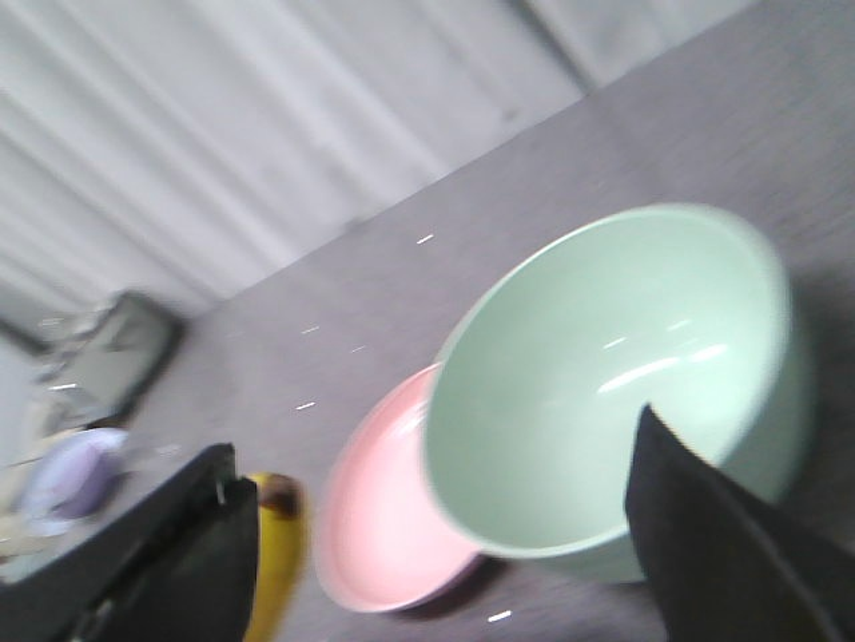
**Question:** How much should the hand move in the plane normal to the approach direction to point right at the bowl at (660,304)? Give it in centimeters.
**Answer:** right: 13.1 / down: 6.2

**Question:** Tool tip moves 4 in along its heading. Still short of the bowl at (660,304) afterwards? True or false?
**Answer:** true

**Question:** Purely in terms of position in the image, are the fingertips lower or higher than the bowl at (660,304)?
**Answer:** lower

